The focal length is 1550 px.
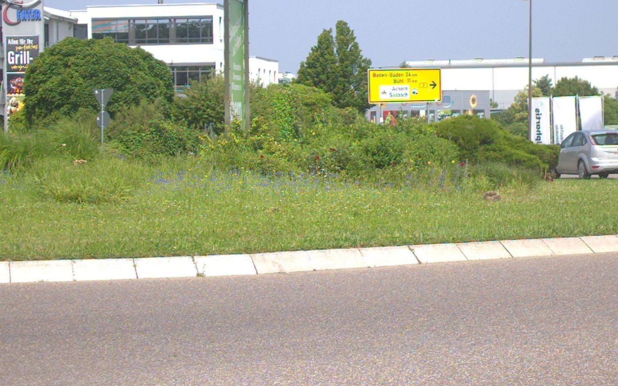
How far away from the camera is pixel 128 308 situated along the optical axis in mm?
11107

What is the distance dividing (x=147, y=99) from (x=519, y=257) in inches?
1873

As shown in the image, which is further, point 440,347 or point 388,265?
point 388,265

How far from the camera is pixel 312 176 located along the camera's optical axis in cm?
1946

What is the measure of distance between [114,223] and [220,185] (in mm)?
3120

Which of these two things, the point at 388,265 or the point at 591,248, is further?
the point at 591,248

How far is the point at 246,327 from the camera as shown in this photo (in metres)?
10.2

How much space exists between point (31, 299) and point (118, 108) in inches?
1651

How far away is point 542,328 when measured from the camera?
1018 cm

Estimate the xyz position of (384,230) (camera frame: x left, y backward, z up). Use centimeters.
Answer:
(-74, -1517, -37)

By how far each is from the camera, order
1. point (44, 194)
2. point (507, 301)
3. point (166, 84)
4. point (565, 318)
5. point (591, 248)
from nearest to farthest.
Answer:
1. point (565, 318)
2. point (507, 301)
3. point (591, 248)
4. point (44, 194)
5. point (166, 84)

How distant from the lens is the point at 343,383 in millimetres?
8358

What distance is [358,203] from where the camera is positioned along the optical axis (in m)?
18.4

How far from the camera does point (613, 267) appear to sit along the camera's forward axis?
1358 cm

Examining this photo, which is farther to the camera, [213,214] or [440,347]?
[213,214]

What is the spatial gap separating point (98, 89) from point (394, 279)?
160 feet

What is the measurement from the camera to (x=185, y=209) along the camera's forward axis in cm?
1695

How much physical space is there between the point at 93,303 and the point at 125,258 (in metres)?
1.73

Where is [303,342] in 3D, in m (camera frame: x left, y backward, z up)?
(0.03, -9.59, -0.92)

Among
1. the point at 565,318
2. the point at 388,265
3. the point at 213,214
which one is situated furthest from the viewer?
the point at 213,214

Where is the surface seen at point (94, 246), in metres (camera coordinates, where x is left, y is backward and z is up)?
(1.83, -13.26, -0.46)

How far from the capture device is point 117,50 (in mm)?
61118

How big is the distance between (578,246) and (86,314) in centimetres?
568
